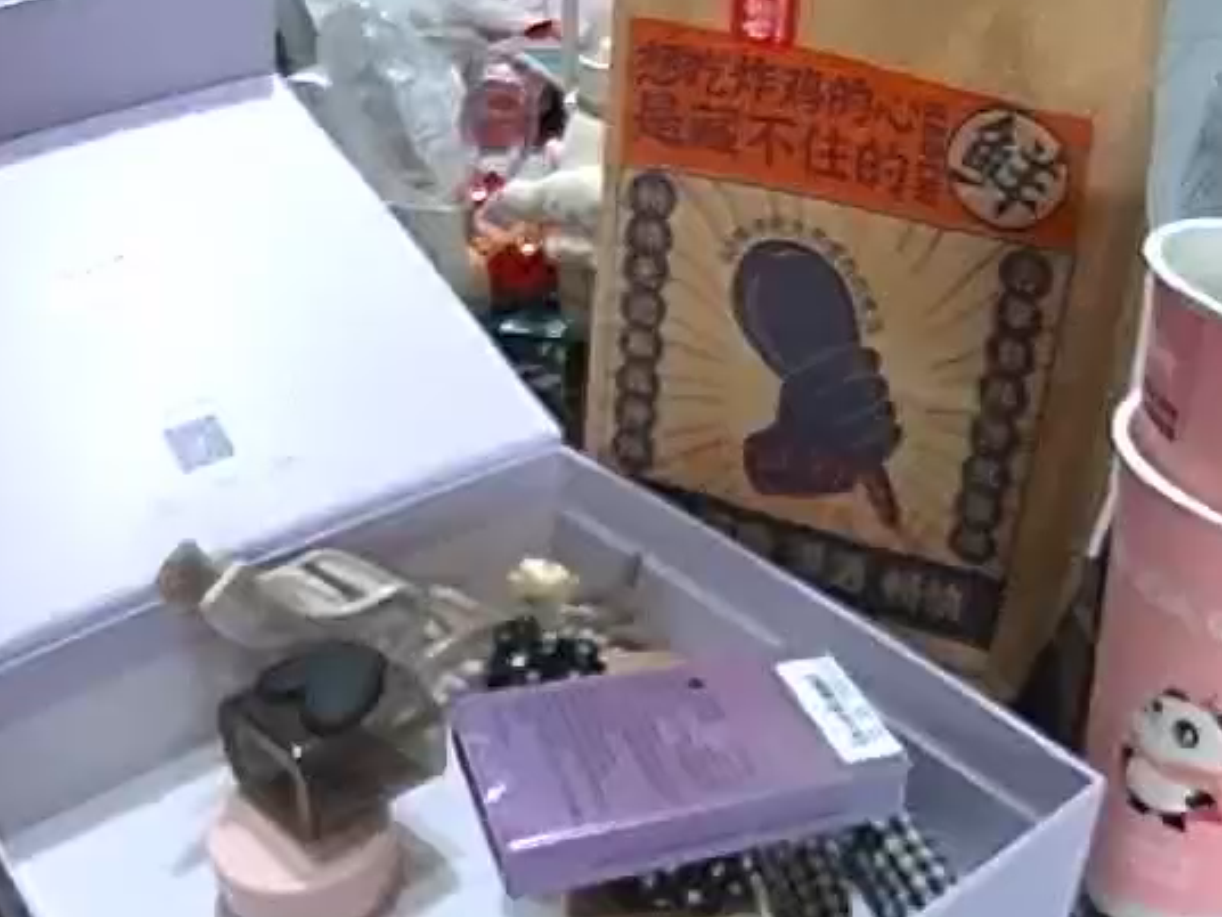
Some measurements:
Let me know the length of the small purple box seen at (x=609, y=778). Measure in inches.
3.6
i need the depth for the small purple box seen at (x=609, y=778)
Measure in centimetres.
29.0
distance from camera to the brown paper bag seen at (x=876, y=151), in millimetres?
362
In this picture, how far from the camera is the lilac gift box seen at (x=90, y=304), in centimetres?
42.3
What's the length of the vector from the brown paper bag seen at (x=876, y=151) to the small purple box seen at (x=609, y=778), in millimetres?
190
